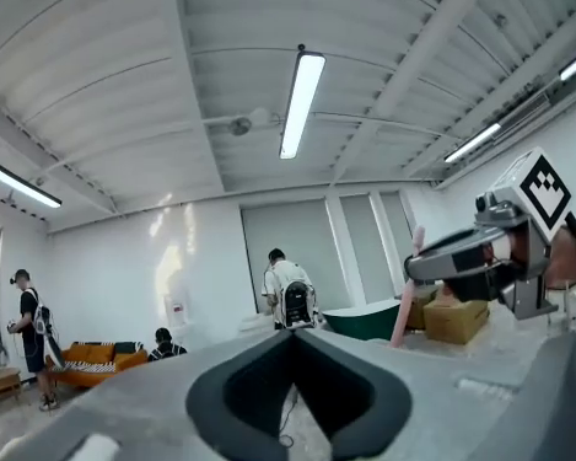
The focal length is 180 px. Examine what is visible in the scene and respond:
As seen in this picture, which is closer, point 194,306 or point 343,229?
point 194,306

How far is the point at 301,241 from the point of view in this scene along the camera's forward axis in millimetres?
2967

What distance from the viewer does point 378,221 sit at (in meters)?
3.22

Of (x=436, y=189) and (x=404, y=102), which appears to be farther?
(x=436, y=189)

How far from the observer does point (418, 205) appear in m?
3.36

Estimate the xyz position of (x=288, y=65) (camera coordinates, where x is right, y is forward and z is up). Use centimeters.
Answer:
(0.5, 120.4, 132.4)

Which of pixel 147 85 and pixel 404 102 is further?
pixel 404 102

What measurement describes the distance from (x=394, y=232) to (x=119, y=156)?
436.4 cm

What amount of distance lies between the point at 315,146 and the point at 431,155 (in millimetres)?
2132

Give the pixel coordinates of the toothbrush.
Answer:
[409,290]

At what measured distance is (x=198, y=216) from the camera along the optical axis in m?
2.67

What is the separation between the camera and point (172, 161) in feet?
6.46

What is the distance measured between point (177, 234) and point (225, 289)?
43.59 inches

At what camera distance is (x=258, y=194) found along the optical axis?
2945 millimetres

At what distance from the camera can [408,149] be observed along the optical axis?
2.65m

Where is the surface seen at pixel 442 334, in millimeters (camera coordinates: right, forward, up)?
(1821, 1632, -1220)

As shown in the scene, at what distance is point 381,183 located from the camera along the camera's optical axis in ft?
11.13

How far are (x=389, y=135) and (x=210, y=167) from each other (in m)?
2.43
